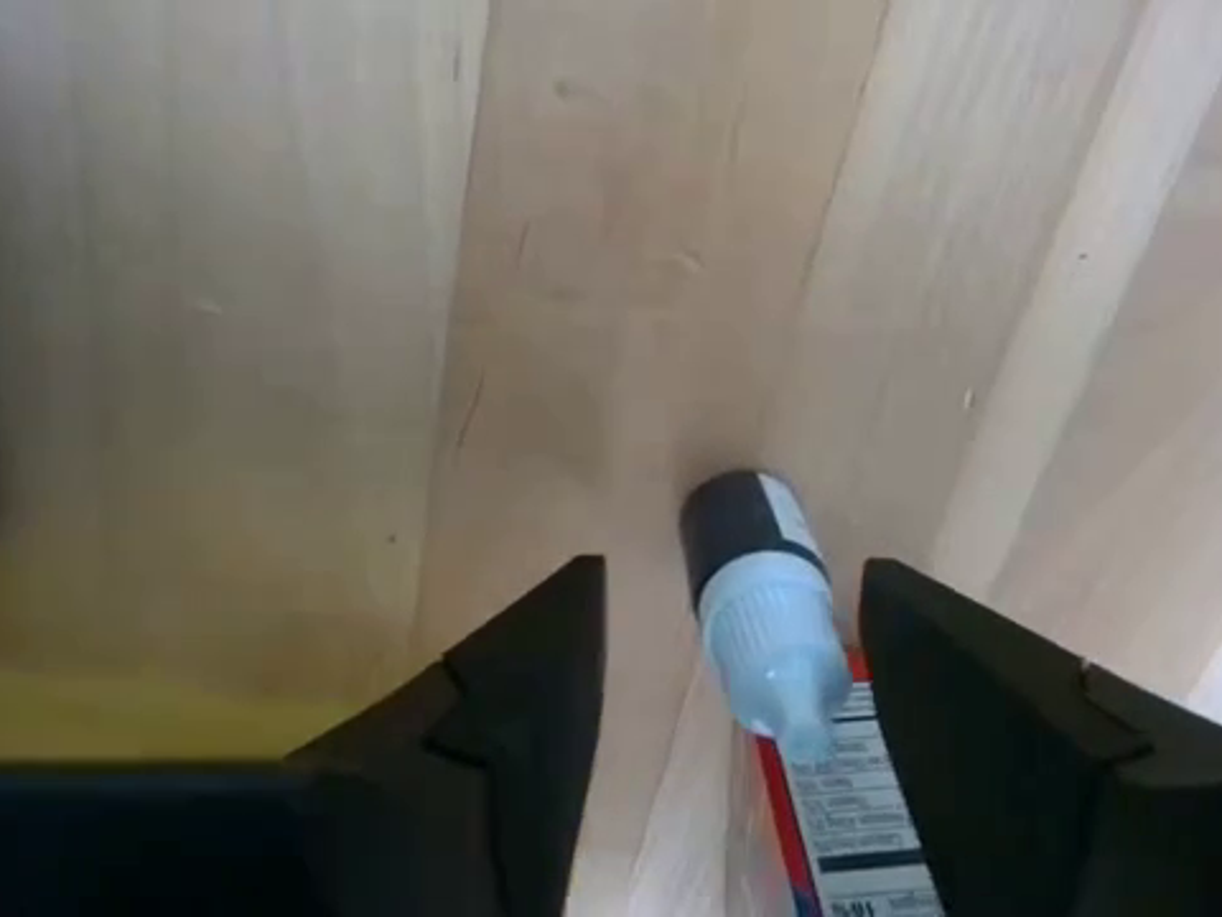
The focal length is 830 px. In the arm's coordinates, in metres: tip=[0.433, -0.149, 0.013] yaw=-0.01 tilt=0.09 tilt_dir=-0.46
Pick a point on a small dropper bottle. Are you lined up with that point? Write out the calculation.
Small dropper bottle: at (765, 612)
Spot straight below the gripper: (745, 596)
Gap right in the picture: about 0.000 m
Gap up in the picture: about 0.004 m
Picture right, in the arm's axes = (cos(yaw), sin(yaw)) = (cos(-0.01), sin(-0.01)) = (1.000, -0.010)
Picture up, in the arm's axes = (-sin(yaw), cos(yaw)) = (0.010, 1.000)
Move = gap right * picture right + gap up * picture up = 0.000 * (1.000, -0.010) + 0.004 * (0.010, 1.000) = (0.000, 0.004) m
Goal = tip + move = (0.433, -0.149) + (0.000, 0.004) = (0.433, -0.145) m
Length of the move = sqrt(0.000^2 + 0.004^2) = 0.004 m
Lined up (within 0.02 m)? 0.004 < 0.02, so yes
